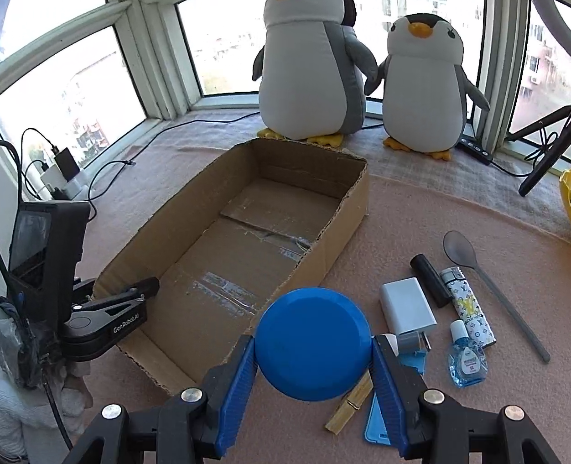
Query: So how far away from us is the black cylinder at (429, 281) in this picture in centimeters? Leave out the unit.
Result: 22.0
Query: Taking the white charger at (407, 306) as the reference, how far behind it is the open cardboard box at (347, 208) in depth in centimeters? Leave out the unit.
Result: 3.9
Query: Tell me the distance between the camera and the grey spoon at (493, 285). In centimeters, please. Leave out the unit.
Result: 20.8
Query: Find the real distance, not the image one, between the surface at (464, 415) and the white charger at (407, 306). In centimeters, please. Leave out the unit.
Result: 15.1
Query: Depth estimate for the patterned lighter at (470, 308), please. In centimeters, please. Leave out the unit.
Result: 19.5
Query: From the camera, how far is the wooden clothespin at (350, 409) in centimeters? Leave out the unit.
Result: 16.3
